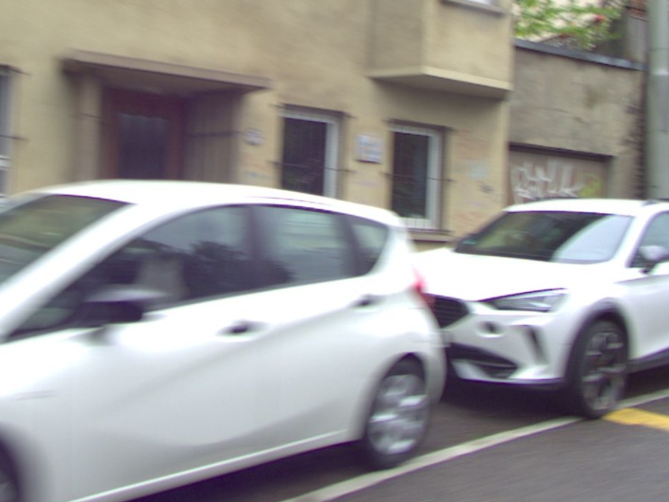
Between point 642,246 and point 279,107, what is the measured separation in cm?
410

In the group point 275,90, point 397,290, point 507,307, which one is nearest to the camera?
point 397,290

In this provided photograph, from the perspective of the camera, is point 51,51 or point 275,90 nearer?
point 51,51

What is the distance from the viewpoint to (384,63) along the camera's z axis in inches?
373

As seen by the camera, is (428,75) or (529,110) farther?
(529,110)

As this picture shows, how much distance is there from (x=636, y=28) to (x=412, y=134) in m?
4.43

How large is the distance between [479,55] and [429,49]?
802mm

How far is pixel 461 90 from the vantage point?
1035 centimetres

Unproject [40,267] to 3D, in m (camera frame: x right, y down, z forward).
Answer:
(-1.17, 0.07, 2.82)

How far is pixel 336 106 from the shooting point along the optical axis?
9223mm

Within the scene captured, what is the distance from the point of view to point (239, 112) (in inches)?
316

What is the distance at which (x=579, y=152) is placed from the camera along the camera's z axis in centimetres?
1277

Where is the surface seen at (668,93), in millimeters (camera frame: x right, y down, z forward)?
(5141, -2433, 12992)

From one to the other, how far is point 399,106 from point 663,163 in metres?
5.40

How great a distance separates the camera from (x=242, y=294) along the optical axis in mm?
4938

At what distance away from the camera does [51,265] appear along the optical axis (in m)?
2.73

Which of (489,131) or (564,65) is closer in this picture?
(489,131)

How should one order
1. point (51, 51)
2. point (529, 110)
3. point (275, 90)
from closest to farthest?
point (51, 51) → point (275, 90) → point (529, 110)

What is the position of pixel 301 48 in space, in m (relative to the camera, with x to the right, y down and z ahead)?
(-0.41, -2.33, 8.84)

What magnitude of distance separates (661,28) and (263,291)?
10.9m

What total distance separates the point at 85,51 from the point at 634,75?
31.4 feet

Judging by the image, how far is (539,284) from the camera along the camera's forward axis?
18.2 feet

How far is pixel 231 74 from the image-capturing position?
7.65 meters
